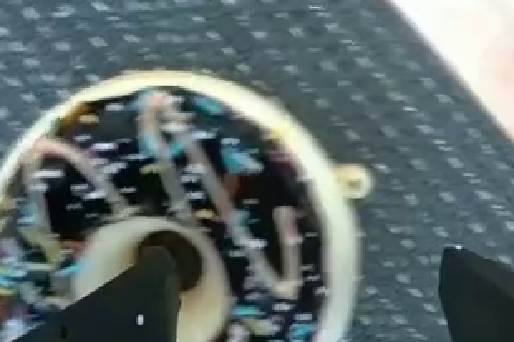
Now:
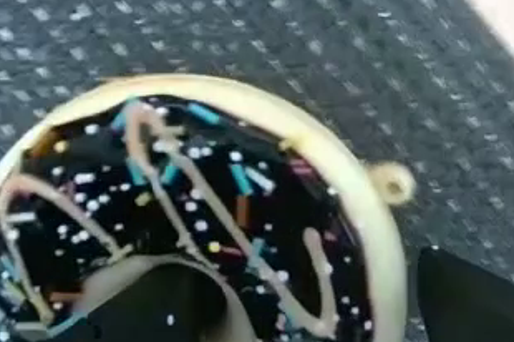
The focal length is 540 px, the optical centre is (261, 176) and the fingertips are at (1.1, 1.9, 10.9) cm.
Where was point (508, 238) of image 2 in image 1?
[458, 226]
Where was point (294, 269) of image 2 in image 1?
[270, 239]
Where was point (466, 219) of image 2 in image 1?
[423, 212]
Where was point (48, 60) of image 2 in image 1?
[37, 52]
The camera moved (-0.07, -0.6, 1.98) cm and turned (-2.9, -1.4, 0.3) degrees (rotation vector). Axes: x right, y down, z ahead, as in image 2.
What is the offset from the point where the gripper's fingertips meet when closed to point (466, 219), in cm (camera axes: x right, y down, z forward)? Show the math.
Match in image 1: (423, 212)
Lens distortion: small
Without the rotation = (423, 212) rotated by (2.9, 1.4, -0.3) degrees = (437, 184)
Disparity in y = 184 - 219 = -35 px
Pixels from centre = 184 - 176 = 8 px
Depth = (focal length × move down - pixels from centre × move ahead) / disparity = (540 × (-0.6) - 8 × 1.98) / (-35) = (-324 - 15.84) / (-35) = -339.84 / (-35) = 9.7 cm
Right of the camera = (x - centre x) × depth / focal length = (466 - 261) × 9.7 / 540 = 3.7 cm
Down from the camera = (y - centre y) × depth / focal length = (219 - 176) × 9.7 / 540 = 0.8 cm
Offset = (right, down, depth) - fingertips = (3.7, 0.8, 9.7) - (1.1, 1.9, 10.9) = (2.6, -1.1, -1.2) cm
Is that point where the fingertips would close? maybe
